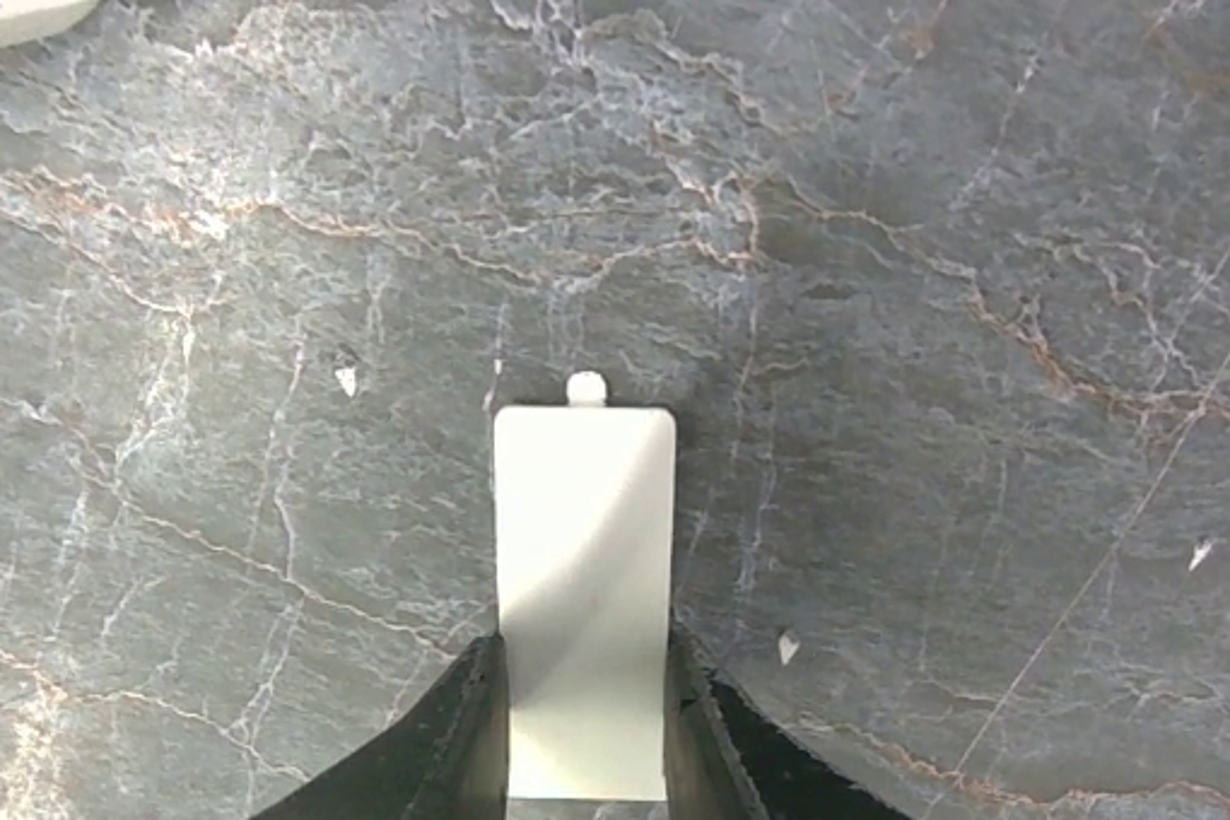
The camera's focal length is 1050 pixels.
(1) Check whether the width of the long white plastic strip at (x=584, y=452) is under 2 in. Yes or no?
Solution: Yes
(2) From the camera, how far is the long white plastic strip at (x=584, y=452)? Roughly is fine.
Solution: Roughly 0.14 m
